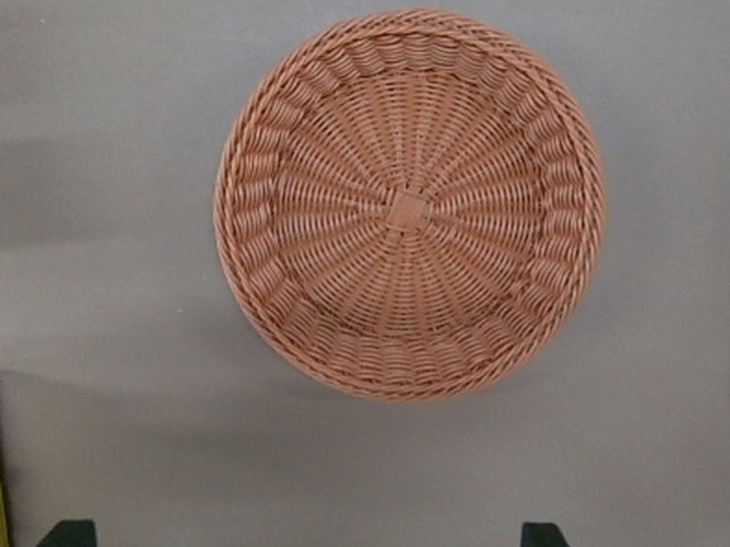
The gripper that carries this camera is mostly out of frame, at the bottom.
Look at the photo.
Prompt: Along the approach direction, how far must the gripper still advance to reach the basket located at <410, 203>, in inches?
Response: 17 inches

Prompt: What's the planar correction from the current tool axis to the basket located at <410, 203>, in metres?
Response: right 0.05 metres and up 0.06 metres

